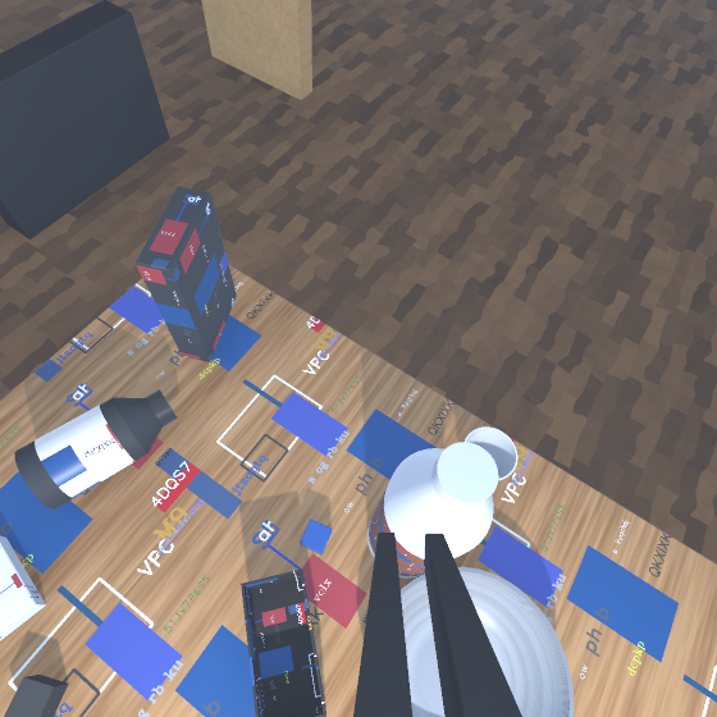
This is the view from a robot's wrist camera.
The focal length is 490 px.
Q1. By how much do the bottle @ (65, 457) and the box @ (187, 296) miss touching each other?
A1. 1.9 inches

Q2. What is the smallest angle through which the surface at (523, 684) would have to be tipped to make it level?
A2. 37°

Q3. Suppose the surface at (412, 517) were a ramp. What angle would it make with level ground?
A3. 65°

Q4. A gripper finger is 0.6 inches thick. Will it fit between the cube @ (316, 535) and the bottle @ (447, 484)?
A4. Yep

